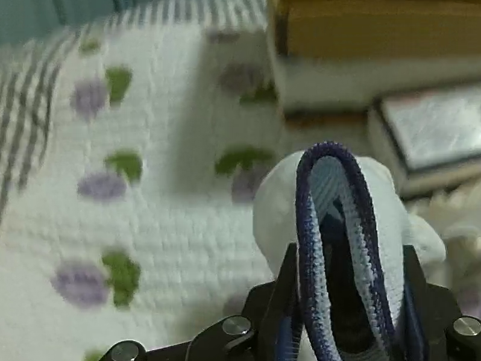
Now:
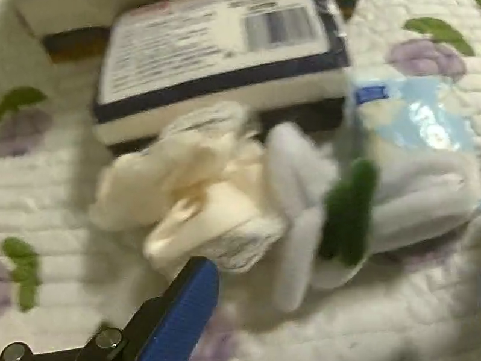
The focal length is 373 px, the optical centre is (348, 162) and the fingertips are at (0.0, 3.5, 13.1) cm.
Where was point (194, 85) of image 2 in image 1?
[471, 152]
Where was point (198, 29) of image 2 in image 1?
[457, 117]
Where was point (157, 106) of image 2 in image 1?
[446, 165]
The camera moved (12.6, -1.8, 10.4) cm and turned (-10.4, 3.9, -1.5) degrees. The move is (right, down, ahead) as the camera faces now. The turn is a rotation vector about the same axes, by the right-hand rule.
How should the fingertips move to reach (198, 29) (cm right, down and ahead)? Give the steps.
Match in image 1: (457, 117)
Lens distortion: too large to triangulate
Estimated depth ≈ 14.6 cm
Right of the camera ≈ -6.6 cm
Down from the camera ≈ -5.8 cm
From the fingertips = (right, down, depth) − fingertips = (-6.6, -5.8, 14.6) − (0.0, 3.5, 13.1) = (-6.6, -9.3, 1.5) cm
Between the fingers? no
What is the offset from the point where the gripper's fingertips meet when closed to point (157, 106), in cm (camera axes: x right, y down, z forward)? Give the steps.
Match in image 1: (446, 165)
Lens distortion: too large to triangulate
Estimated depth ≈ 13.1 cm
Right of the camera ≈ -7.5 cm
Down from the camera ≈ -2.2 cm
From the fingertips = (right, down, depth) − fingertips = (-7.5, -2.2, 13.1) − (0.0, 3.5, 13.1) = (-7.5, -5.7, 0.0) cm
Between the fingers? no
